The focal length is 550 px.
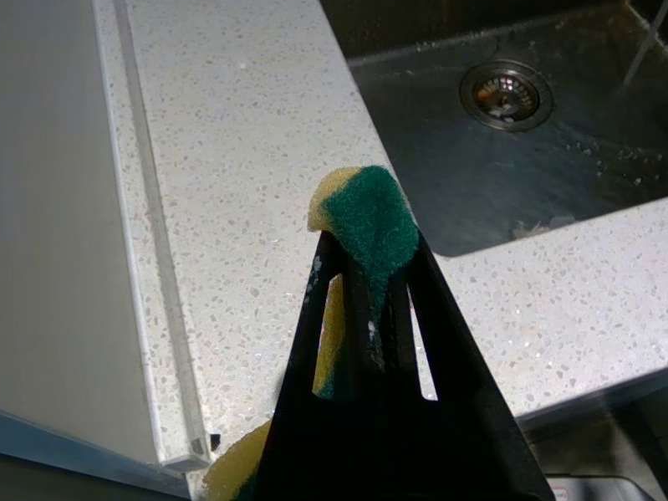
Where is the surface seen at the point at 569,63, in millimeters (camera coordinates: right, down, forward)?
(319, -254, 740)

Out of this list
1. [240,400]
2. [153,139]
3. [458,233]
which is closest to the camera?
[240,400]

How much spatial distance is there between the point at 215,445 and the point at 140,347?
6.9 centimetres

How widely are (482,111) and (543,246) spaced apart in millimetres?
395

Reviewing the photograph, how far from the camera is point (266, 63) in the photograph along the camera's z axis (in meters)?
0.424

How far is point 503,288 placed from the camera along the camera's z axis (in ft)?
1.116

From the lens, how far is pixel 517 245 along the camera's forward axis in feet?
1.160

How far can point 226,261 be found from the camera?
0.346 m

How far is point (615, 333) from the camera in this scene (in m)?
0.327

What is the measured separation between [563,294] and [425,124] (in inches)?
15.84

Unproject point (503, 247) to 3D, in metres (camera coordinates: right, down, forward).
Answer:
(0.110, -0.002, 0.353)

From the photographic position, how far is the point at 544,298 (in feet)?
1.105

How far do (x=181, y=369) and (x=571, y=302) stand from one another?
23.5 cm

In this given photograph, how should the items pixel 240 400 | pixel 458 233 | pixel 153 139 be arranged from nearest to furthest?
pixel 240 400 < pixel 153 139 < pixel 458 233

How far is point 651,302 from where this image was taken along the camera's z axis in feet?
1.101

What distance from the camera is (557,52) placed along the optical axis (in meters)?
0.748

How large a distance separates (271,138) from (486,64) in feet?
1.511

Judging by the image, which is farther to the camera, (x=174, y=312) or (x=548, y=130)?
(x=548, y=130)

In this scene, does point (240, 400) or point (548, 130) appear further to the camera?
point (548, 130)

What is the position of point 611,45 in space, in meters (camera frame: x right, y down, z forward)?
(0.382, -0.283, 0.752)

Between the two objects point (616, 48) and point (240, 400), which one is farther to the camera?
point (616, 48)

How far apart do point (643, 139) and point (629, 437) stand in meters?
0.673

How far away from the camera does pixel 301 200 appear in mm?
369
